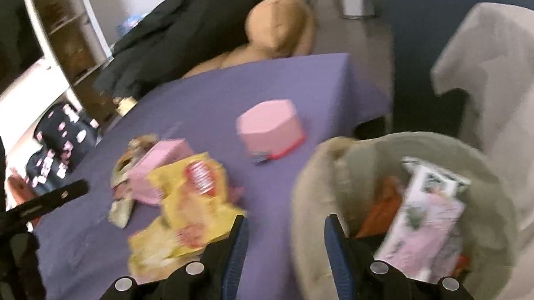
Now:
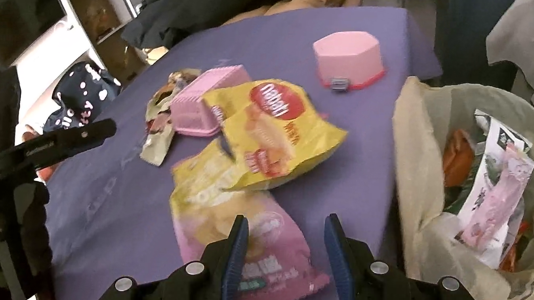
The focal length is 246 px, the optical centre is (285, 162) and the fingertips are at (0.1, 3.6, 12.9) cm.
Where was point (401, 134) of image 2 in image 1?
[298, 207]
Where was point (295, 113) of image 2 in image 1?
[216, 191]
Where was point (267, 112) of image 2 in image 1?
[195, 190]
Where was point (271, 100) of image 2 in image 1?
[199, 178]
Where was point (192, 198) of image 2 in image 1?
[145, 261]
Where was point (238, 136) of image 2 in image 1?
[172, 215]
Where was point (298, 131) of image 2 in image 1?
[216, 208]
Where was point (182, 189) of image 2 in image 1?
[137, 255]
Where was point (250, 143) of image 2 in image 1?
[180, 221]
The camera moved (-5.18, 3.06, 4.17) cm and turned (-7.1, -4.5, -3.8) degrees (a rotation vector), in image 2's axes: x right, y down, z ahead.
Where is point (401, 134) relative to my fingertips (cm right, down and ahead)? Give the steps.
Same point in image 1: (298, 207)
Lens distortion: too large to triangulate
Depth by eye ~ 14.7 cm
Right of the camera ~ 7.6 cm
Down from the camera ~ -1.8 cm
From the fingertips = (right, down, depth) - fingertips = (7.6, -1.8, 14.7) - (0.1, 3.6, 12.9) = (7.5, -5.4, 1.8) cm
Is that point where the fingertips would close? no
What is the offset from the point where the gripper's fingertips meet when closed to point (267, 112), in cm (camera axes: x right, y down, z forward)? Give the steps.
Same point in image 1: (195, 190)
Lens distortion: too large to triangulate
Depth by eye ~ 17.0 cm
Right of the camera = (x - centre x) * depth / focal length = (267 - 285) * 17.0 / 246 = -1.2 cm
Down from the camera = (y - centre y) * depth / focal length = (112 - 162) * 17.0 / 246 = -3.5 cm
From the fingertips = (right, down, depth) - fingertips = (-1.2, -3.5, 17.0) - (0.1, 3.6, 12.9) = (-1.3, -7.1, 4.1) cm
Is that point where the fingertips would close? no
